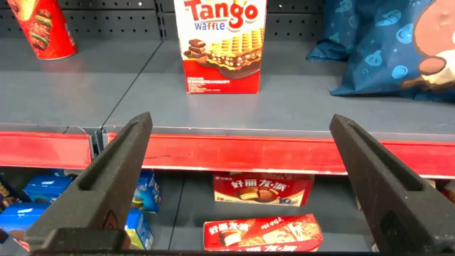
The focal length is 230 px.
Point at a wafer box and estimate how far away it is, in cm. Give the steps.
Position in the image: (222, 43)
Edge pixels: (180, 46), (262, 46)
Size in pixels = 262 - 180 = 82 px
Physical size ≈ 9.6 cm
Depth = focal length * physical size / size in pixels = 230 * 9.6 / 82 = 26.9 cm
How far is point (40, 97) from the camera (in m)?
0.309
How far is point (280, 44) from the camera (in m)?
0.457
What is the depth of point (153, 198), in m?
0.604
